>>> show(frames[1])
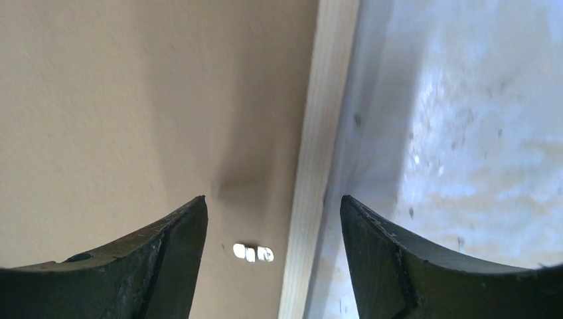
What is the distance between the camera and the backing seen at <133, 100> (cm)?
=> ~16.0 cm.
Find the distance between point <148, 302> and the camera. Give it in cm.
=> ~7.9 cm.
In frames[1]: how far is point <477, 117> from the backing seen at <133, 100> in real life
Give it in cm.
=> ~17.3 cm.
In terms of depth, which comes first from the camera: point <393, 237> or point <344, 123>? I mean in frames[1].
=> Point <393, 237>.
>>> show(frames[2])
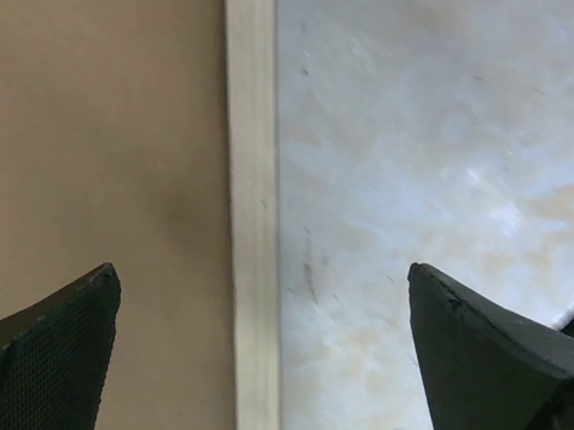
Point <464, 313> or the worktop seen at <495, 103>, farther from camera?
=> The worktop seen at <495, 103>.
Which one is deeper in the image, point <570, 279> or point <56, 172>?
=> Point <570, 279>.
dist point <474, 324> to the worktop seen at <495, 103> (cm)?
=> ~14.4 cm.
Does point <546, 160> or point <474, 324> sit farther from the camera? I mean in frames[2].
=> Point <546, 160>.
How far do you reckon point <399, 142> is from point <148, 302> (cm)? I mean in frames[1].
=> ~11.8 cm.
